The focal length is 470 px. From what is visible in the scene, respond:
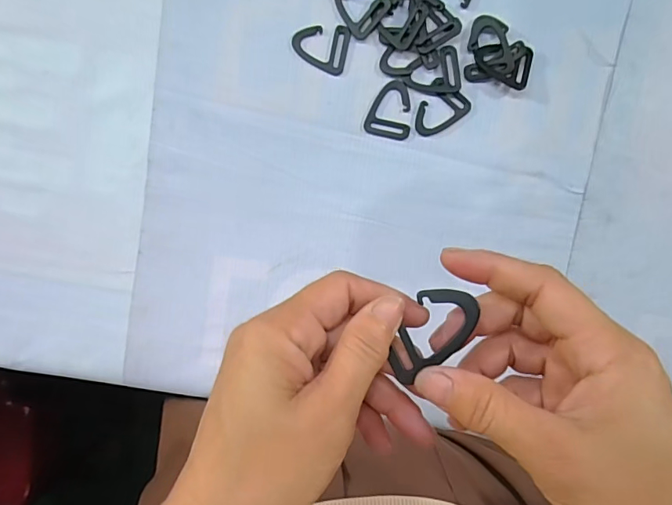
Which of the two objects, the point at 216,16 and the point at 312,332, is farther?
the point at 216,16

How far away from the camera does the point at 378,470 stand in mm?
293

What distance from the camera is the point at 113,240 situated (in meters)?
0.395

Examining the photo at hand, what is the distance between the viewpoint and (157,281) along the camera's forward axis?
0.395 metres

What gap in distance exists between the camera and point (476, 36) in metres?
0.361

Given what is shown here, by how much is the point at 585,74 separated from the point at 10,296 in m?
0.512

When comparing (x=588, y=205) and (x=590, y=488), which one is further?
(x=588, y=205)

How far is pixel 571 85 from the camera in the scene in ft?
1.187

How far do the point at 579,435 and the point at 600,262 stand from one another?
0.262m

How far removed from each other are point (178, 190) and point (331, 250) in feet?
0.450

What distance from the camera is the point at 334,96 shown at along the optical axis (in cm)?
37.3

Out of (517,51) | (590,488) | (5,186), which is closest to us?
(590,488)

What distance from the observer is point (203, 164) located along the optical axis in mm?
387

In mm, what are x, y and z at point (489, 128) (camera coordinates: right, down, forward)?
(122, -98, 369)

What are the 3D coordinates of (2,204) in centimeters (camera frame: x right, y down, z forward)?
(-28.4, -4.1, 39.8)

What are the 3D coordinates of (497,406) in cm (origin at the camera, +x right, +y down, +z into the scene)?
(5.9, 5.6, 17.1)

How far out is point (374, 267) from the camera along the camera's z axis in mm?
388

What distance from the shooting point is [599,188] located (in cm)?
37.0

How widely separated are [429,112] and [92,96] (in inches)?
10.79

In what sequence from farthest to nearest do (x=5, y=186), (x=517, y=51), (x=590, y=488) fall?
(x=5, y=186) > (x=517, y=51) > (x=590, y=488)

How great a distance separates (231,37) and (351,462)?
32.8cm

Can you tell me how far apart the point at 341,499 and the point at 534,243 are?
9.56 inches

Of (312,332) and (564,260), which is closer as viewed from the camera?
(312,332)
